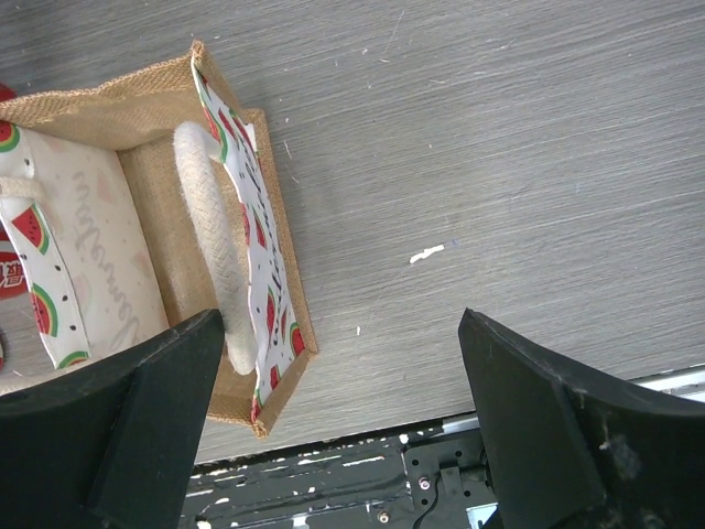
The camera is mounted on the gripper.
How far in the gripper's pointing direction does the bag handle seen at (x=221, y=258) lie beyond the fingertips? 13 mm.
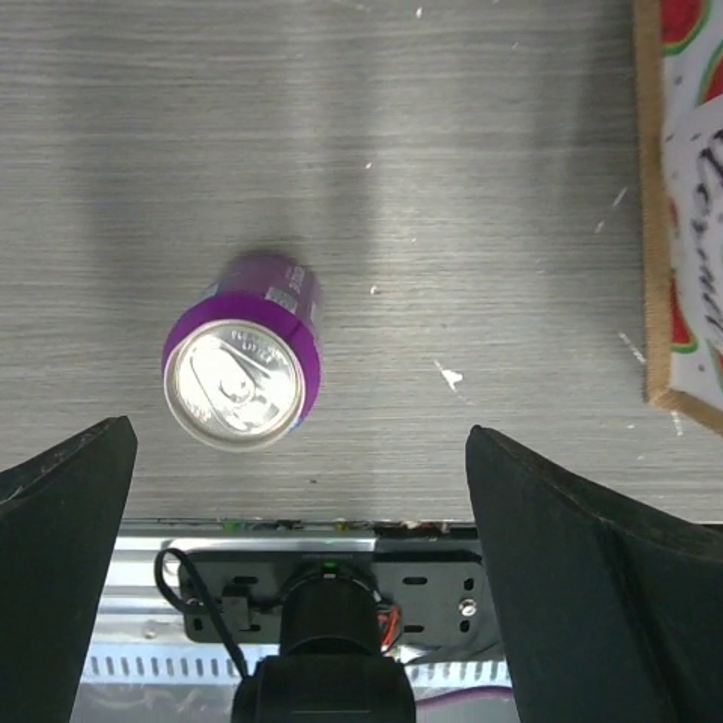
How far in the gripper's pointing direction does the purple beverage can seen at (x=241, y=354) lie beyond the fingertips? 61 mm.
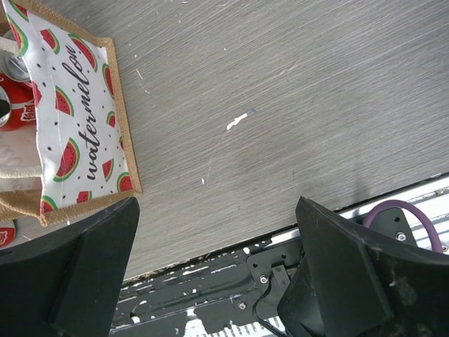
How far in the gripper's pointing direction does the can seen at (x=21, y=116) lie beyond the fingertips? 171 mm.
